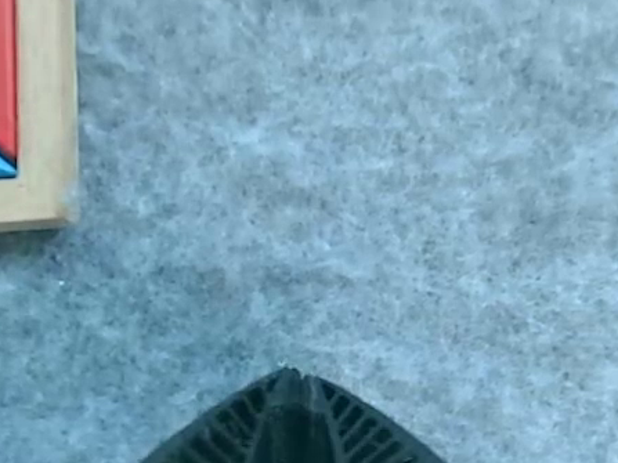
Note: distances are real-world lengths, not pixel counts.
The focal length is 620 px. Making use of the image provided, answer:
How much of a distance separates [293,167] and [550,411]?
0.075m

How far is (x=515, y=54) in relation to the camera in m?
0.142

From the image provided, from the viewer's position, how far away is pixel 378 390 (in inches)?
5.04

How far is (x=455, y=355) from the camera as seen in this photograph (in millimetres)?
129

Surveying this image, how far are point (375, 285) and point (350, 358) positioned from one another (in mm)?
16

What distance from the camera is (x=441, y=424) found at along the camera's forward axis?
0.414 feet

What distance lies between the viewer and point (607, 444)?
0.125 meters

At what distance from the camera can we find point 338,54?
143 mm

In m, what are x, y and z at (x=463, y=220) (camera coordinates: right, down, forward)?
(0.034, -0.002, 0.134)

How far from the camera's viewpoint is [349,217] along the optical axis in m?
0.135

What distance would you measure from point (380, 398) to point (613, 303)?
54 mm

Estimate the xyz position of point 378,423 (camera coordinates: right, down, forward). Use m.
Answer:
(0.012, 0.032, 0.103)

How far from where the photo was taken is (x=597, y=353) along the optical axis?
0.420 feet

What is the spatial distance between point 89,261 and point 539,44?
0.110 m

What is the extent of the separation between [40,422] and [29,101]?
6.6 centimetres

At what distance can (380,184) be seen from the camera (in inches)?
5.38

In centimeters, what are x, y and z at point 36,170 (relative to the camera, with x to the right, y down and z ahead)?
(-5.5, -1.2, 13.2)

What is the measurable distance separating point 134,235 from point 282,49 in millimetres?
53
